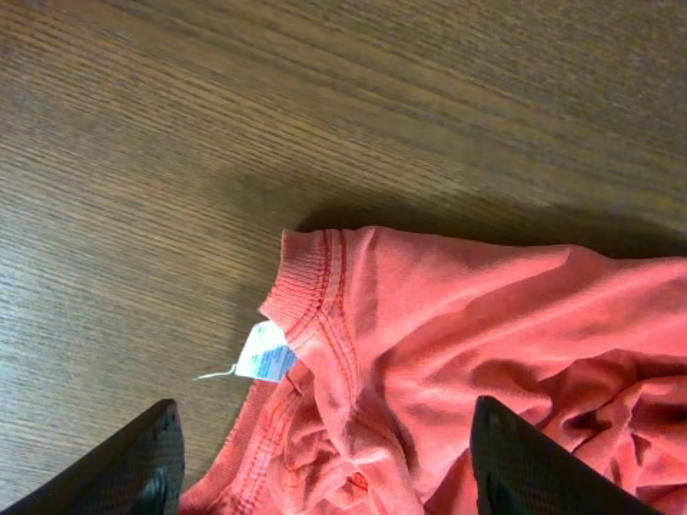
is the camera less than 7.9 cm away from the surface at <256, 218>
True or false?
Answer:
false
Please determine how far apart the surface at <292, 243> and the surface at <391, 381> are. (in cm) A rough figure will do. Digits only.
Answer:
7
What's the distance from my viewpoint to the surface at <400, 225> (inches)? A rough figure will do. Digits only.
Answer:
8
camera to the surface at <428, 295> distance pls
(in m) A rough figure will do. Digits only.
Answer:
0.17
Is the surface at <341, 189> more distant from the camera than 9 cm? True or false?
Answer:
true
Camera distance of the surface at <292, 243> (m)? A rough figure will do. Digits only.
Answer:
0.17
